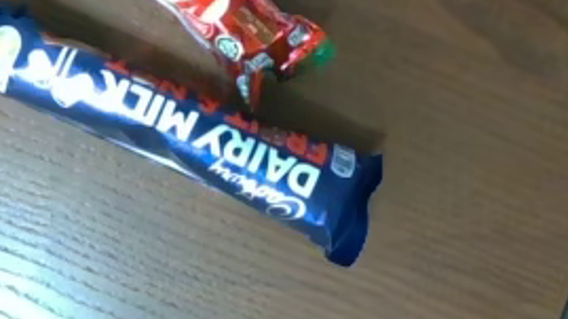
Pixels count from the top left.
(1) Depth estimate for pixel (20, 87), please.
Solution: 203 mm.
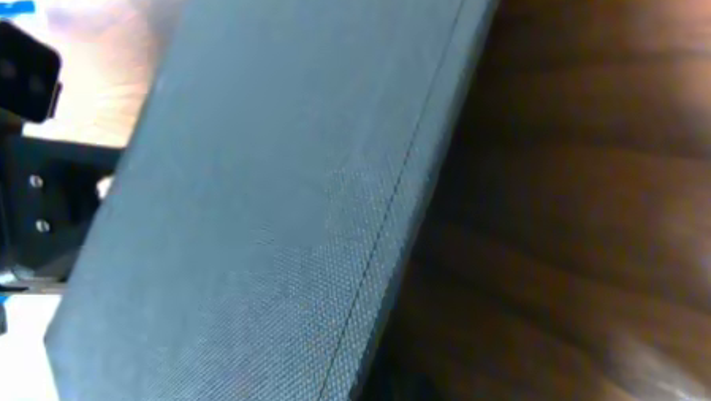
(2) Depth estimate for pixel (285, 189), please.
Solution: 109 mm.
